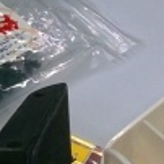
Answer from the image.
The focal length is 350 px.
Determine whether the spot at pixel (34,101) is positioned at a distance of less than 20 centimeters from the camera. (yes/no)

Yes.

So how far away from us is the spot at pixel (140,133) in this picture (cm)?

22.1 centimeters.

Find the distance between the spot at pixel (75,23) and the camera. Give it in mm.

372 millimeters.

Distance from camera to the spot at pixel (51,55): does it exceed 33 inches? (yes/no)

No.

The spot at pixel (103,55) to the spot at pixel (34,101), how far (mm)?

253 millimeters.

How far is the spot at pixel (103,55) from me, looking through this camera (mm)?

339 millimeters.

